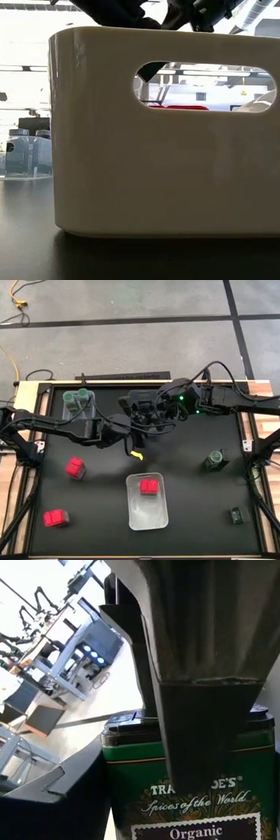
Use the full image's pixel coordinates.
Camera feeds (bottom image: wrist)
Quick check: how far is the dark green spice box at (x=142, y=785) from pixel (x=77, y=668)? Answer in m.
3.933 m.

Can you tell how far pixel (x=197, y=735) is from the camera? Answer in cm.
6.7 cm.

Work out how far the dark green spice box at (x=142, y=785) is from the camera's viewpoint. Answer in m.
0.081 m.

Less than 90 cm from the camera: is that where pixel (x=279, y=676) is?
Yes.

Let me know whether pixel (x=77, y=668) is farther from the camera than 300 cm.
Yes.

